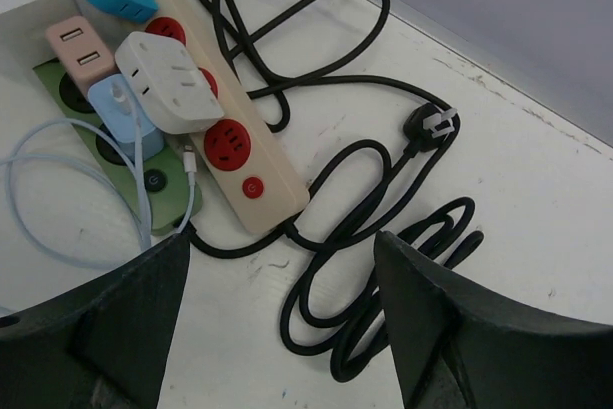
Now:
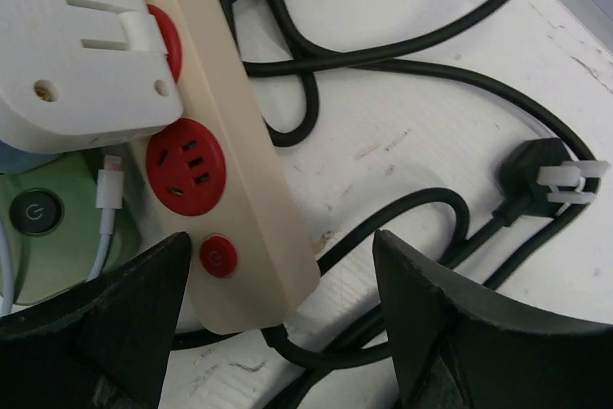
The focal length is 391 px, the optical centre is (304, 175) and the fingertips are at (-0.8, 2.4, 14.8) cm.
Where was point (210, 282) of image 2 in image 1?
[250, 202]
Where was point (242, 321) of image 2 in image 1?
[272, 220]
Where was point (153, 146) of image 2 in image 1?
[207, 137]
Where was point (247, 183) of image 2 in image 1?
[263, 145]
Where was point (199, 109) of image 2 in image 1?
[231, 113]
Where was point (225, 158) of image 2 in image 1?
[249, 135]
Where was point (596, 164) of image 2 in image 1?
[452, 109]
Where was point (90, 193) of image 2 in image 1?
[178, 167]
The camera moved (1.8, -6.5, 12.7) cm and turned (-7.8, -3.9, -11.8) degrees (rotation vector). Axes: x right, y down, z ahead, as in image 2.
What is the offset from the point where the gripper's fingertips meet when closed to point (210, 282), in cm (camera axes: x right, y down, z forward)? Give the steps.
Match in image 1: (250, 202)
Lens distortion: small
Corrected for the turn = (250, 202) rotated by (7.8, 3.9, 11.8) degrees = (278, 140)
Disparity in y = 140 - 282 = -142 px
Pixels from centre = 140 - 175 = -35 px
Depth = (focal length * move down - pixels from centre * move ahead) / disparity = (391 * (-6.5) - (-35) * 12.7) / (-142) = (-2541.5 - (-444.5)) / (-142) = -2097 / (-142) = 14.8 cm
Right of the camera = (x - centre x) * depth / focal length = (210 - 304) * 14.8 / 391 = -3.6 cm
Down from the camera = (y - centre y) * depth / focal length = (282 - 175) * 14.8 / 391 = 4.1 cm
Offset = (right, down, depth) - fingertips = (-3.6, 4.1, 14.8) - (-0.8, 2.4, 14.8) = (-2.8, 1.7, 0.0) cm
Would the fingertips close on that exact spot? maybe
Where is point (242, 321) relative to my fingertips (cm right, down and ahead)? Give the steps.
Match in image 1: (272, 220)
Lens distortion: small
Corrected for the turn = (272, 220) rotated by (7.8, 3.9, 11.8) degrees = (296, 162)
Disparity in y = 162 - 321 = -159 px
Pixels from centre = 162 - 175 = -13 px
Depth = (focal length * move down - pixels from centre * move ahead) / disparity = (391 * (-6.5) - (-13) * 12.7) / (-159) = (-2541.5 - (-165.1)) / (-159) = -2376.4 / (-159) = 14.9 cm
Right of the camera = (x - centre x) * depth / focal length = (242 - 304) * 14.9 / 391 = -2.4 cm
Down from the camera = (y - centre y) * depth / focal length = (321 - 175) * 14.9 / 391 = 5.6 cm
Offset = (right, down, depth) - fingertips = (-2.4, 5.6, 14.9) - (-0.8, 2.4, 14.8) = (-1.6, 3.2, 0.1) cm
Would the fingertips close on that exact spot? no
